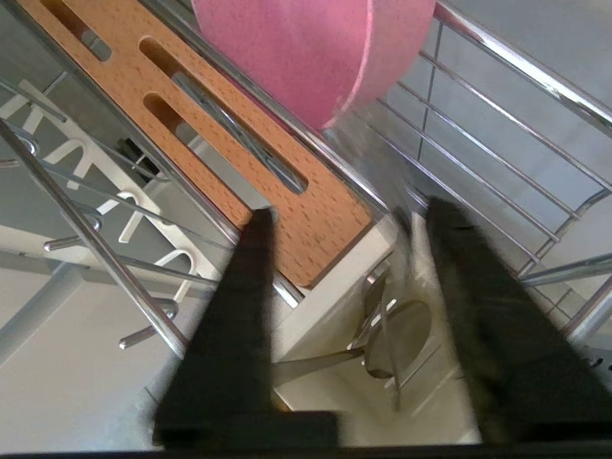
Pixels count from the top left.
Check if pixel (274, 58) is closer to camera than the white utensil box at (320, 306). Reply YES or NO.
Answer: NO
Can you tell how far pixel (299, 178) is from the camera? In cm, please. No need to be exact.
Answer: 17 cm
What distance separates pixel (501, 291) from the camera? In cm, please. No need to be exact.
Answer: 9 cm
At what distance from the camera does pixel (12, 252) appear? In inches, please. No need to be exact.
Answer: 12 in
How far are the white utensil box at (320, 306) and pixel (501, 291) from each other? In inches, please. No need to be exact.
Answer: 3 in
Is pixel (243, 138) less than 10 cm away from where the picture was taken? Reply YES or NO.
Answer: NO
